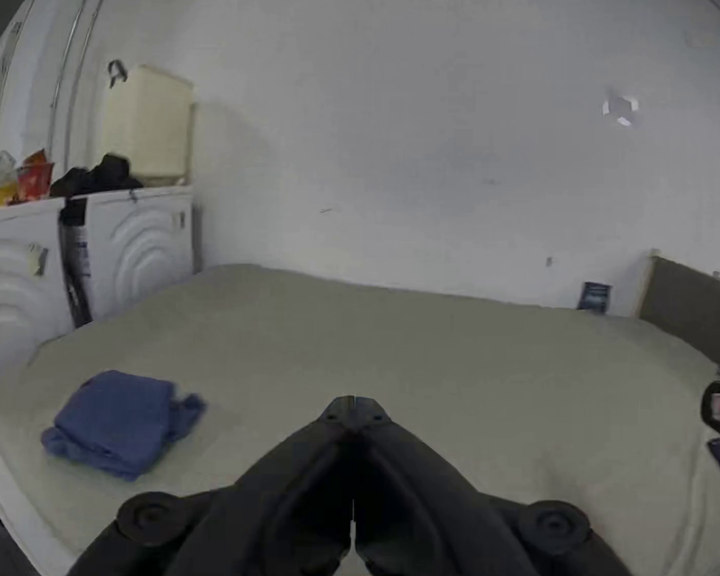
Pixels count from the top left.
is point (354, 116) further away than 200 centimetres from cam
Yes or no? No
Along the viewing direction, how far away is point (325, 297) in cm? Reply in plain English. About 97.3 centimetres from the camera.
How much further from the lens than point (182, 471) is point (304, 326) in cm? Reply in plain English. 46.2 centimetres farther.
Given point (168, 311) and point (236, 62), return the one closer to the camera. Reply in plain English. Point (168, 311) is closest.
